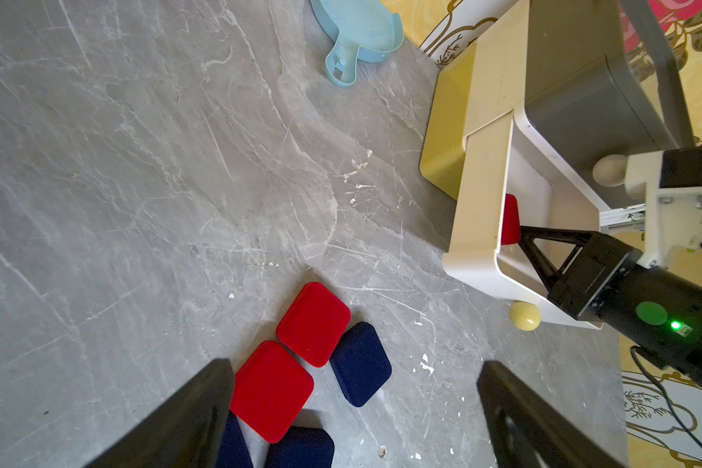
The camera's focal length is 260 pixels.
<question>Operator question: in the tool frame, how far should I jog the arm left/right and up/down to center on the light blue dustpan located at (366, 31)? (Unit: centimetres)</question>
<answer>right by 2.0, up by 15.0</answer>
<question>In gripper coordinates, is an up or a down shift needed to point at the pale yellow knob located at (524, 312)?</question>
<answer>down</answer>
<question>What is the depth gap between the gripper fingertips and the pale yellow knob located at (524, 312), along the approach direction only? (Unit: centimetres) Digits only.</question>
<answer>12.6</answer>
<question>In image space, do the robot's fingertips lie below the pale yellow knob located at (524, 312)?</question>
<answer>yes</answer>
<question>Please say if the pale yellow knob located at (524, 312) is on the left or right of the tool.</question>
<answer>right</answer>
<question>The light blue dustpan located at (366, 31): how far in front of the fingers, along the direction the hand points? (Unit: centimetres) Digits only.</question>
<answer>37.7</answer>
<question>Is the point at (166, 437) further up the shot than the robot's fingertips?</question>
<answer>no</answer>
